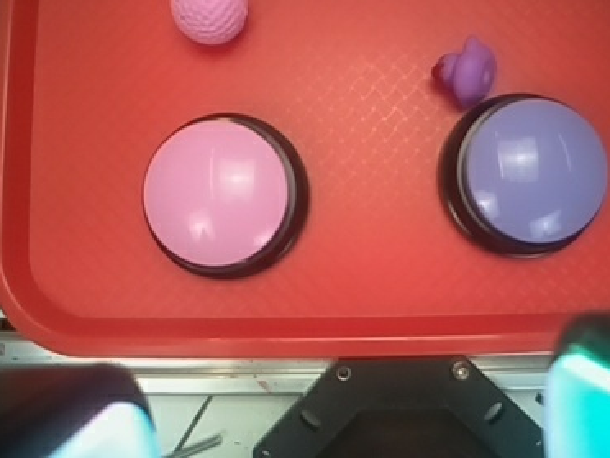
Along the viewing direction, how far away is the purple button @ x=528, y=169?
=> approximately 0.251 meters
Which is the closer of the two, the spot at x=274, y=417 or the spot at x=553, y=204?
=> the spot at x=553, y=204
camera to the spot at x=281, y=36 distance pls
=> approximately 0.300 meters
How far is the spot at x=422, y=268 from where the picture was taken?
=> approximately 0.290 meters
camera to the spot at x=220, y=329 distance pls
=> approximately 0.291 meters
From where this photo was taken, how far away is the spot at x=305, y=286?
=> approximately 0.295 meters
What distance is the spot at x=128, y=309 from the camera at?
=> approximately 0.301 meters
How far from the purple button @ x=528, y=169 is the spot at x=128, y=309?
=> approximately 0.221 meters
